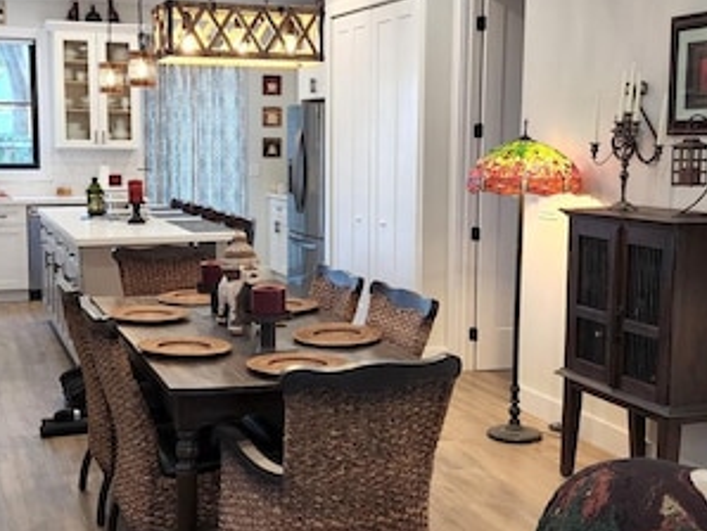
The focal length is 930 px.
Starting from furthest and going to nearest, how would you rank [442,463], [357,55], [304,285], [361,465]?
1. [304,285]
2. [357,55]
3. [442,463]
4. [361,465]

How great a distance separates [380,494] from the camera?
2.56m

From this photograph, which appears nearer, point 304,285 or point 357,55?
point 357,55

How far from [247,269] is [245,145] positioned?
5.74 meters

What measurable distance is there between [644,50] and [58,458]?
3.26 m

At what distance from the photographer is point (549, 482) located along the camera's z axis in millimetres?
4193

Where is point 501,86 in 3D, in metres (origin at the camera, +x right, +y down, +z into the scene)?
(0.92, -1.12, 5.83)

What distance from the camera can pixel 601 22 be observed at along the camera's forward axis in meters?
4.42

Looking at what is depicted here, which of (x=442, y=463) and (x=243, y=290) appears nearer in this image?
(x=243, y=290)

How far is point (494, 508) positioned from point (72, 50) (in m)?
6.20

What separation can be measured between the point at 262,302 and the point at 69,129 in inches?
233

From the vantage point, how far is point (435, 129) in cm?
583

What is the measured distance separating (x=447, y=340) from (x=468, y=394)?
0.59m

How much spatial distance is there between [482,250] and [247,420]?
292cm

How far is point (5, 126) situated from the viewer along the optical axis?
847cm

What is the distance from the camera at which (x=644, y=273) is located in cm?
367

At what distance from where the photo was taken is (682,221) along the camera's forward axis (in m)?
3.50

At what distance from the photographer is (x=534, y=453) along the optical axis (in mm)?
4576

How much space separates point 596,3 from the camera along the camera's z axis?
4.44 m

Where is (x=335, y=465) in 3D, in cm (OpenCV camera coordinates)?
(-5, 53, 247)

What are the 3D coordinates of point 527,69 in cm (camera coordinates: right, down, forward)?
(92, -104, 497)

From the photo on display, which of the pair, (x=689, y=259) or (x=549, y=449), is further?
(x=549, y=449)

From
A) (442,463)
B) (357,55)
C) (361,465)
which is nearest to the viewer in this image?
(361,465)
